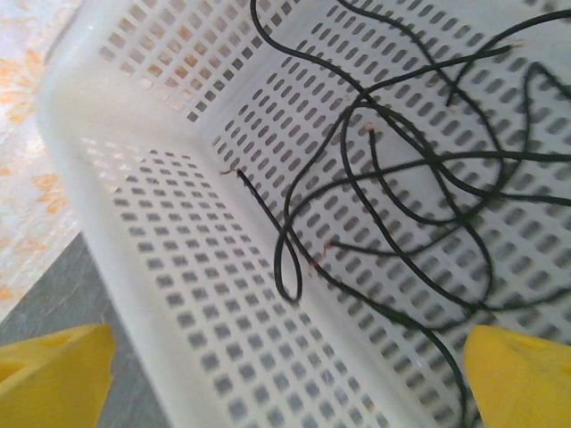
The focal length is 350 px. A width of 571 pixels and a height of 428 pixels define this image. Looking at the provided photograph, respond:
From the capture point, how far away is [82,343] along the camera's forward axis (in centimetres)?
8.0

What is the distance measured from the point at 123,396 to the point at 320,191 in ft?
0.730

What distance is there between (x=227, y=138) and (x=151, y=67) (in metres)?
0.070

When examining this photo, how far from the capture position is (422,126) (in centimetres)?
20.5

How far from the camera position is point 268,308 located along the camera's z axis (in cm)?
18.3

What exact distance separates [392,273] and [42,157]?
0.863 ft

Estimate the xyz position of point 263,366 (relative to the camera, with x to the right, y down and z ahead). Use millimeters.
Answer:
(-11, 67, 151)

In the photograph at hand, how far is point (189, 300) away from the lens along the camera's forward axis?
0.155 m

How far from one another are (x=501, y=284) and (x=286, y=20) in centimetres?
22.0

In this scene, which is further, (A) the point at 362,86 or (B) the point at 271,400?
(A) the point at 362,86

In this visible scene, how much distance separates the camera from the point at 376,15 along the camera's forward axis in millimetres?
228

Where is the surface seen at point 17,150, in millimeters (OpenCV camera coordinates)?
(-194, -43, 246)

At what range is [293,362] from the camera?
0.164 metres

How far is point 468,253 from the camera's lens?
0.182 m

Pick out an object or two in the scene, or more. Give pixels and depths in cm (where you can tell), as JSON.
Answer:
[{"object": "cables", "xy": [427, 160]}, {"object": "white basket", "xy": [135, 224], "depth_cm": 17.3}]

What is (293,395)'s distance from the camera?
149mm

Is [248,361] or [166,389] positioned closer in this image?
[166,389]

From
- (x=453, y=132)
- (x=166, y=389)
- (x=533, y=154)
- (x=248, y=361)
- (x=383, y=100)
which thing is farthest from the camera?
(x=383, y=100)
